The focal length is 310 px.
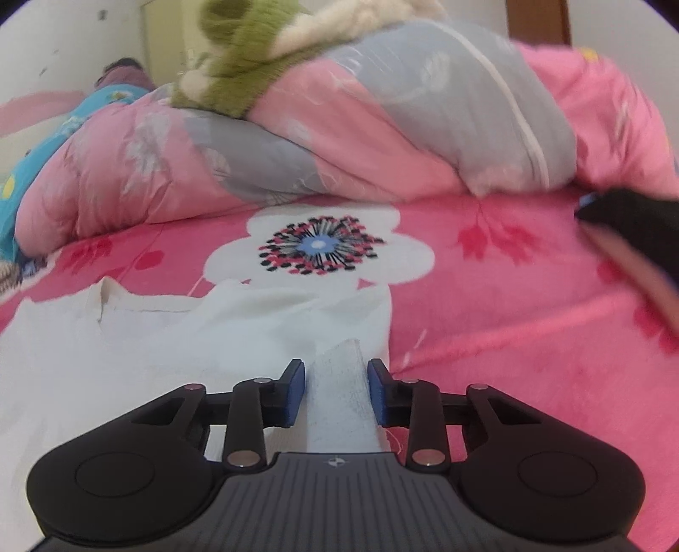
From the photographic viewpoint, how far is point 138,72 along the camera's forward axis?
0.928 meters

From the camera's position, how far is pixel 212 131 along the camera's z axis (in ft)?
1.198

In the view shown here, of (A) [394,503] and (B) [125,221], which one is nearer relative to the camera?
(A) [394,503]

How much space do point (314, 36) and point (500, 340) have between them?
0.405 meters

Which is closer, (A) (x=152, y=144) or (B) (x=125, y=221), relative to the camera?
(A) (x=152, y=144)

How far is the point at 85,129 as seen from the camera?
0.397m

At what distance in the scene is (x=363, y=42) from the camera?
324mm

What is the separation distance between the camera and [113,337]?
232 millimetres

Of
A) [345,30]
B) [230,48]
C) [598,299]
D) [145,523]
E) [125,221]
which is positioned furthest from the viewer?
[125,221]

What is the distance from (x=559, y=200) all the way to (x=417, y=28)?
0.335 metres

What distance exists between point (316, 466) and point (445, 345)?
6.69 inches

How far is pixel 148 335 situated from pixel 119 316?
2.49 inches

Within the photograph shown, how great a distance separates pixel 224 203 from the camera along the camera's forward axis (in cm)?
41.8

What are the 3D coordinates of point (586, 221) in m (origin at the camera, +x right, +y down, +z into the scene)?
(0.315, -0.088, 0.302)

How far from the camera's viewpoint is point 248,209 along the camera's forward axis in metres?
0.436

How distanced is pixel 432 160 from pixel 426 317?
0.240 m

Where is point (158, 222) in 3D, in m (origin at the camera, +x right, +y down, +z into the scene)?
(-0.284, -0.108, 0.442)

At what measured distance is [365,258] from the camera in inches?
12.49

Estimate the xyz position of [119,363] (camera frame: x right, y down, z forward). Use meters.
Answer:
(-0.172, 0.058, 0.205)

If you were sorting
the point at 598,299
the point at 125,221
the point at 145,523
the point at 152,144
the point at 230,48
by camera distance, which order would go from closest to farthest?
the point at 145,523
the point at 598,299
the point at 230,48
the point at 152,144
the point at 125,221

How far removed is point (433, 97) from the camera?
1.021 feet

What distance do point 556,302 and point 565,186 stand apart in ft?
1.138

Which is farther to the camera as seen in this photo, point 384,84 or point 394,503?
point 384,84
